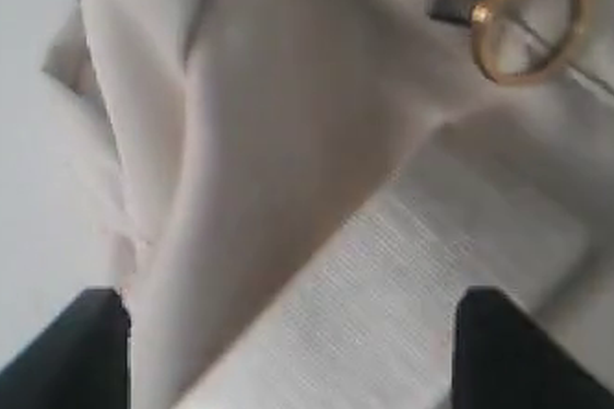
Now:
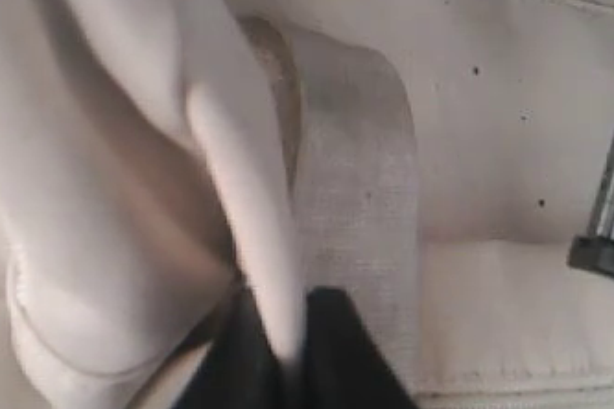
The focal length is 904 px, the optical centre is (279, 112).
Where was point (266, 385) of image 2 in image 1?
on the gripper
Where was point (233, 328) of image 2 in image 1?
on the gripper
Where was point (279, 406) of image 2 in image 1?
on the gripper
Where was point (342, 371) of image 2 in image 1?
on the gripper
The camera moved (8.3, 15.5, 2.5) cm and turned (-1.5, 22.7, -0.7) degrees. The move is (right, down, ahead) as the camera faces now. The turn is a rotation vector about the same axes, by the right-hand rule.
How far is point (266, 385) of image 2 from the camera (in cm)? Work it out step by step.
In image 1: it moves with the camera, so can't triangulate
Depth by eye ≈ 9.1 cm
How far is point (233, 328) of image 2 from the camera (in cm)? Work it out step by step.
In image 1: it moves with the camera, so can't triangulate
Depth by eye ≈ 10.2 cm
